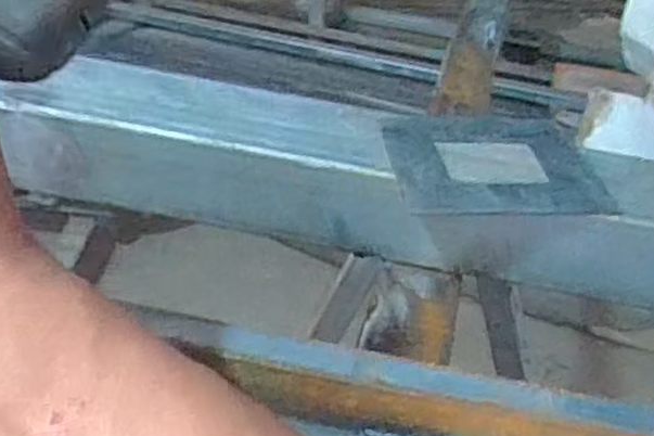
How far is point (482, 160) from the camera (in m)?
0.44
